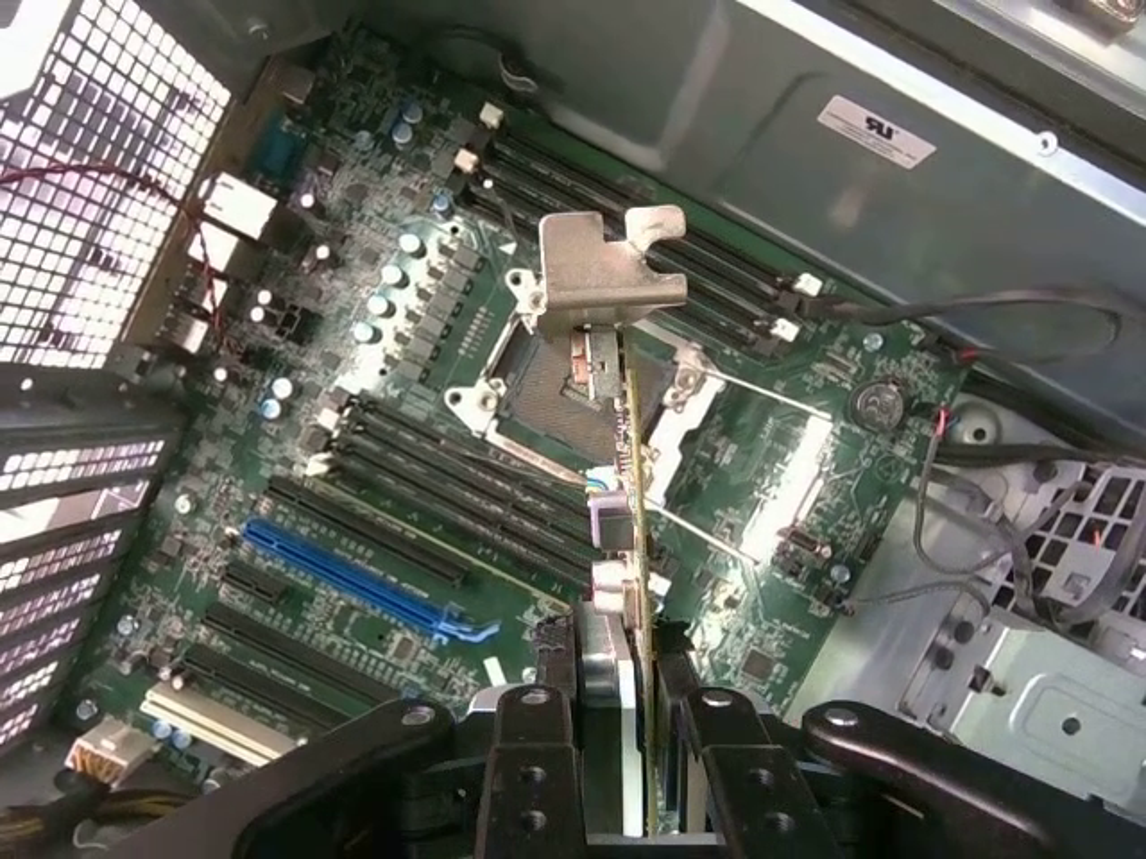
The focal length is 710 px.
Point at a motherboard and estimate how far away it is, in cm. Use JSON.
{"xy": [367, 528], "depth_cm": 29.5}
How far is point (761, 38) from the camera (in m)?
0.174
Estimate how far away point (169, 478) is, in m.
0.297
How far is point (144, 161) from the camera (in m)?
0.227
